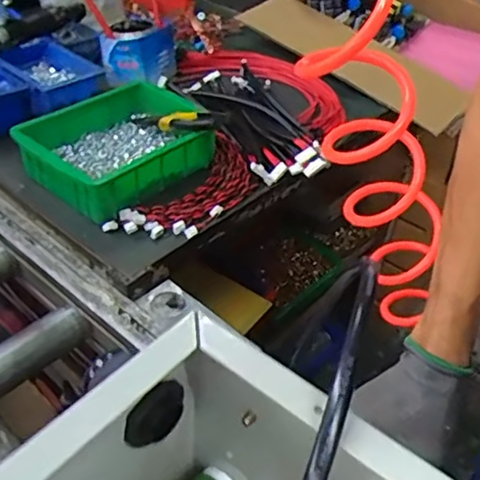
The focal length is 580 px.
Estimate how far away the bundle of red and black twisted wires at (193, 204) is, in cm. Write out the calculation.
Opposite edges: (104, 232), (226, 134)
Actual span ≈ 21.6 cm
Apparent span = √((226 − 104)² + (232 − 134)²) = 156 px
Depth = focal length × actual span ÷ apparent span = 580 × 21.6 ÷ 156 = 80.3 cm
